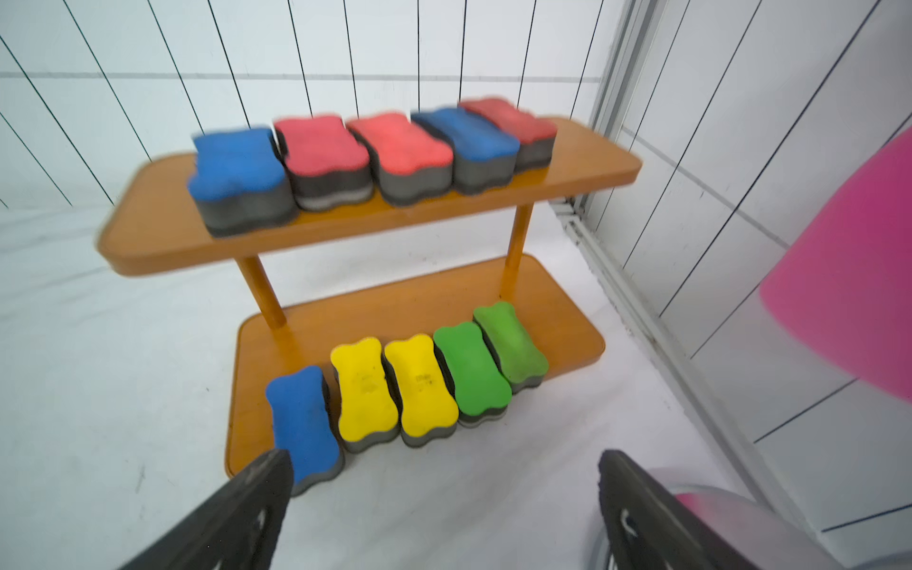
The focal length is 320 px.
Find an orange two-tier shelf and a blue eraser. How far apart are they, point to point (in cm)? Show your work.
Orange two-tier shelf: at (148, 238), depth ≈ 13.8 cm
Blue eraser: at (304, 420), depth ≈ 20.3 cm
Difference across the image ≈ 10.7 cm
Depth difference = 20.3 - 13.8 = 6.5 cm
Distance = √(difference across the image² + depth difference²) = √(10.7² + 6.5²) = 12.5 cm
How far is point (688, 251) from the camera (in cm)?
34.0
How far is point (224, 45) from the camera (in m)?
0.361
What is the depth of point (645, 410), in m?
0.249
